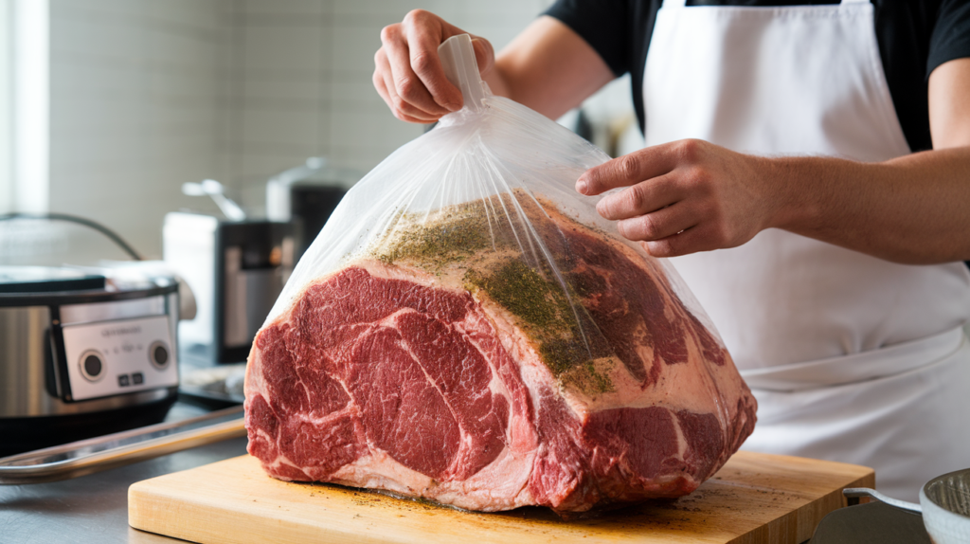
Can you tell if the slow cooker control panel is more than 0.7 metres away from the camera? Reply YES or NO.
Answer:
YES.
Let me know the depth of the stainless steel appliance at <227, 279>.
Answer:
The stainless steel appliance at <227, 279> sits about 1.91 metres away.
What depth would a depth sensor at the camera report for the spot at <832, 190>?
Answer:
Its depth is about 1.20 metres.
does the camera sit more than 2 metres from the spot at <20, 371>
Reply YES or NO.
Answer:
NO.
How far off is the spot at <849, 172> from whoever took this picture?
Answer:
1.21 metres from the camera.
Between the slow cooker control panel at <119, 357> and the spot at <849, 172>, what's the distance?
Answer:
It's about 0.78 metres.
Estimate, in the real 3D scene, the distance from the spot at <20, 371> to the stainless steel appliance at <227, 279>.
Answer:
About 0.58 metres, straight-line.
